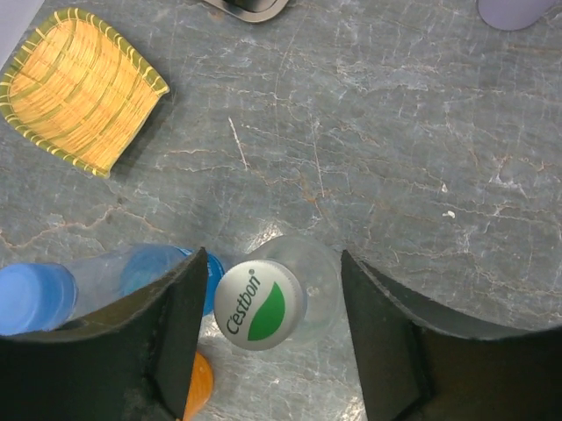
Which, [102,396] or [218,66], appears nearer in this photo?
[102,396]

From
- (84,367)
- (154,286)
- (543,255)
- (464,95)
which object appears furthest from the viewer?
(464,95)

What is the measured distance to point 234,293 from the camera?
0.405ft

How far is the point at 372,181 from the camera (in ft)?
1.13

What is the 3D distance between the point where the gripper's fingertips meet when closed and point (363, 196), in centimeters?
21.7

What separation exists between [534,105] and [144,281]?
37.6 centimetres

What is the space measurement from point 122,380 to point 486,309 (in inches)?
12.90

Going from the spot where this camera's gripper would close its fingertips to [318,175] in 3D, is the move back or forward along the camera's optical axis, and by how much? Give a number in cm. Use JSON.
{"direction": "forward", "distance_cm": 20.9}

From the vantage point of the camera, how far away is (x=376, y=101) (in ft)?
1.17

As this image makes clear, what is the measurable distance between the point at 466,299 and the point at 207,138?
0.31m

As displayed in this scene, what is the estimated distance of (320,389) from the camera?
32.5 centimetres

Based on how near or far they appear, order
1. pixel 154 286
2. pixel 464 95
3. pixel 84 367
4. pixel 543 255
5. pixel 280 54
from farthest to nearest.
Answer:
pixel 280 54 > pixel 464 95 > pixel 543 255 > pixel 154 286 > pixel 84 367

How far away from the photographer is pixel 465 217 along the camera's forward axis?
1.056 feet

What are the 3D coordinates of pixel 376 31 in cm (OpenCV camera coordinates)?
(10.5, -19.6, 37.0)

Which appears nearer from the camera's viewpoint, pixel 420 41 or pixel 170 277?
pixel 170 277

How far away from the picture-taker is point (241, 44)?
402 mm

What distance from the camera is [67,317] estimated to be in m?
0.16

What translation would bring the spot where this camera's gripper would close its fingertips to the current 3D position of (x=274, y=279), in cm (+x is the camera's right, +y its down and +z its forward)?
(0.0, 0.3, -2.8)

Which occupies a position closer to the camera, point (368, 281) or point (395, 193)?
point (368, 281)

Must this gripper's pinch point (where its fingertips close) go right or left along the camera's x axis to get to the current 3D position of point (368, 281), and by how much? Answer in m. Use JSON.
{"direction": "right", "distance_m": 0.030}

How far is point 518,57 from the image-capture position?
1.097 feet

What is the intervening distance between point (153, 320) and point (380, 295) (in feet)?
0.20

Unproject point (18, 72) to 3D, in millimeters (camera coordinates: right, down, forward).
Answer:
(-331, -177, 432)

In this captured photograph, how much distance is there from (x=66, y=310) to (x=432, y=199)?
307 millimetres

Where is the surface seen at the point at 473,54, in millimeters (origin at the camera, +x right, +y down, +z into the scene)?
(197, -159, 344)

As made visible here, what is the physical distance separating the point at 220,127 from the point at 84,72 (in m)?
0.20

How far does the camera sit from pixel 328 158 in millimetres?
358
